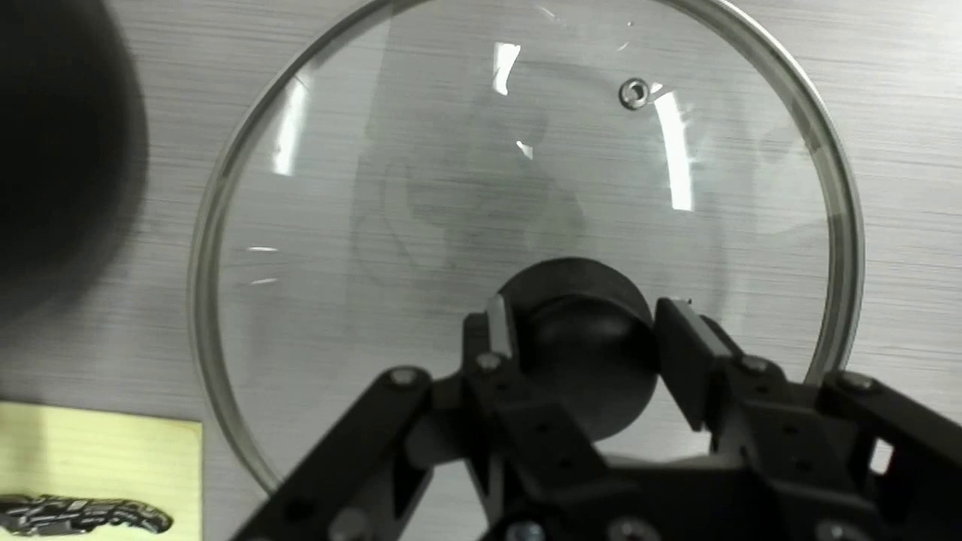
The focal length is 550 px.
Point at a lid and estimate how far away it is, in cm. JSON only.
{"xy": [485, 136], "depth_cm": 26.9}
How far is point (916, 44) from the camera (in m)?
0.267
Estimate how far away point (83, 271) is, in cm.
30.6
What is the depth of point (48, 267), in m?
0.304
